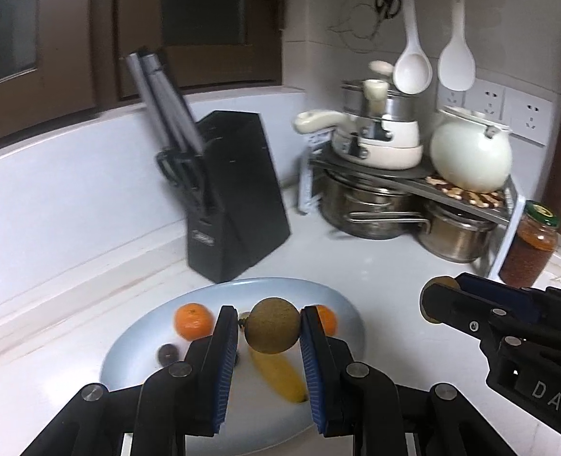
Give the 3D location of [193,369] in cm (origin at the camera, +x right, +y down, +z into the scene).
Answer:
(-2.5, 4.0, 7.5)

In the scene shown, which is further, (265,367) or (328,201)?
(328,201)

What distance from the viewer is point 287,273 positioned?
0.45 metres

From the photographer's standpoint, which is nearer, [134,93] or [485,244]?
[134,93]

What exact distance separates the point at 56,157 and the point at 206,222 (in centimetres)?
22.3

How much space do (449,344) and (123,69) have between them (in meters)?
0.60

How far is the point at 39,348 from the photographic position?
280 millimetres

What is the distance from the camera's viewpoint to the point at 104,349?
0.988 ft

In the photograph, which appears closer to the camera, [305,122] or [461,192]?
[305,122]

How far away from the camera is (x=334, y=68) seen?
573mm

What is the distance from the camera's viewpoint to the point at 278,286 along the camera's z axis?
0.39 metres

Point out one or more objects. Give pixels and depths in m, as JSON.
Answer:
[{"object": "blue plate", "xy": [137, 346], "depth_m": 0.298}, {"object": "brownish round fruit", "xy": [272, 325], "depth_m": 0.109}]

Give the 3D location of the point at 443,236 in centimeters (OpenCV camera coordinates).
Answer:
(29.1, 1.3, 46.9)

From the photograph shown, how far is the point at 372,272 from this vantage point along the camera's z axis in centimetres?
45.7

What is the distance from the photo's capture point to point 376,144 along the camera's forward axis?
1.531 feet

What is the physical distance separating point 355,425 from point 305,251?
44.0 centimetres

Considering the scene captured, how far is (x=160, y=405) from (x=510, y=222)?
482mm

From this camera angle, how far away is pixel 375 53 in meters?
0.49
